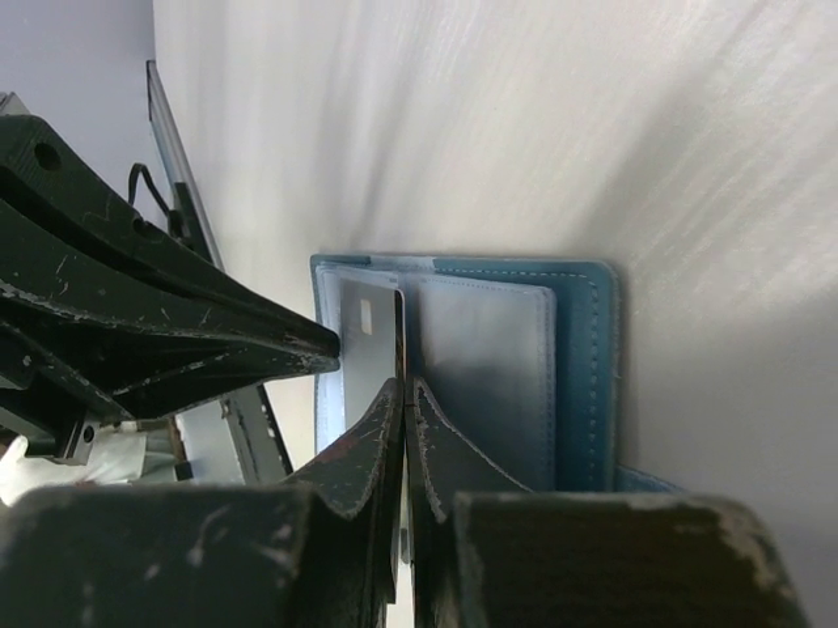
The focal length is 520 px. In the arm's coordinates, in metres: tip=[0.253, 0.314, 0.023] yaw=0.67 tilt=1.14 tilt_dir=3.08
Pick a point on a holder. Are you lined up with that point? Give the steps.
Holder: pixel (583, 378)
Going straight down, the gripper lands at: (435, 381)
Offset right in the image ≈ 0.057 m
Offset up in the image ≈ 0.019 m
Image right, in the arm's axes = (cos(yaw), sin(yaw)) = (cos(0.67), sin(0.67)) = (0.784, 0.621)
Image up, in the arm's axes = (-sin(yaw), cos(yaw)) = (-0.621, 0.784)
Move = offset right × image right + offset up × image up = 0.057 × (0.784, 0.621) + 0.019 × (-0.621, 0.784) = (0.033, 0.050) m
Goal = tip + move = (0.253, 0.314) + (0.033, 0.050) = (0.286, 0.364) m
Distance to move = √(0.033² + 0.050²) = 0.060 m
Lined up (within 0.02 m)? 0.060 ≥ 0.02, so no
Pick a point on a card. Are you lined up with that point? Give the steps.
Card: pixel (375, 347)
Going straight down, the gripper lands at: (435, 381)
Offset right in the image ≈ -0.028 m
Offset up in the image ≈ 0.005 m
Image right, in the arm's axes = (cos(yaw), sin(yaw)) = (cos(0.67), sin(0.67)) = (0.784, 0.621)
Image up, in the arm's axes = (-sin(yaw), cos(yaw)) = (-0.621, 0.784)
Move = offset right × image right + offset up × image up = -0.028 × (0.784, 0.621) + 0.005 × (-0.621, 0.784) = (-0.025, -0.013) m
Goal = tip + move = (0.253, 0.314) + (-0.025, -0.013) = (0.228, 0.301) m
Distance to move = √((-0.025)² + (-0.013)²) = 0.028 m
Lined up (within 0.02 m)? 0.028 ≥ 0.02, so no
